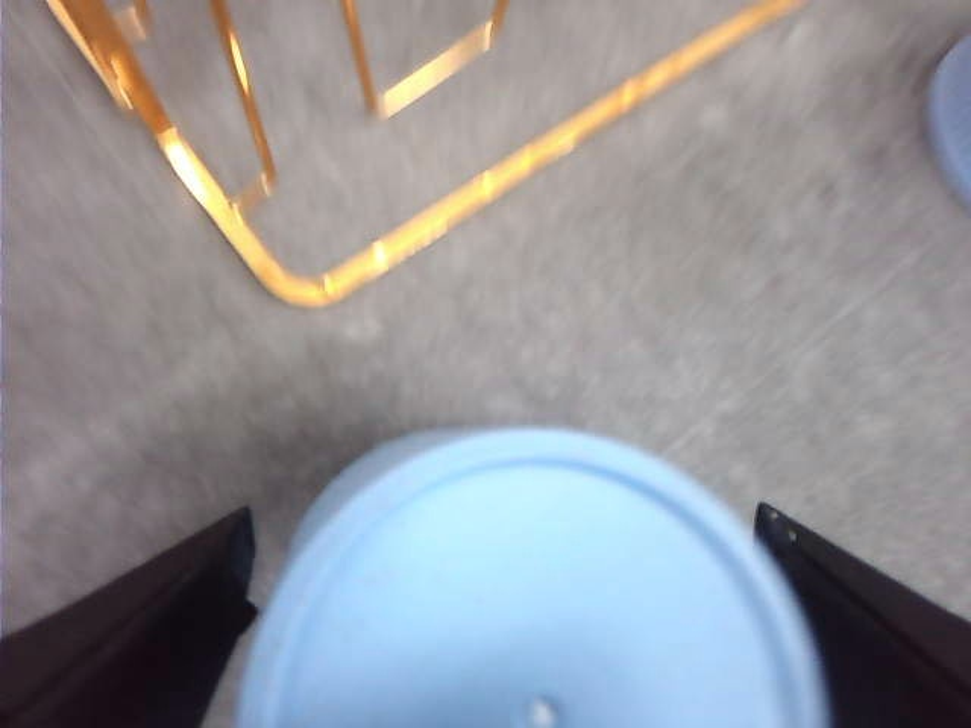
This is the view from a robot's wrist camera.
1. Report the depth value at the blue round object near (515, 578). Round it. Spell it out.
seven centimetres
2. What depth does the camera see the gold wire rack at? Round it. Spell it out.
fifteen centimetres
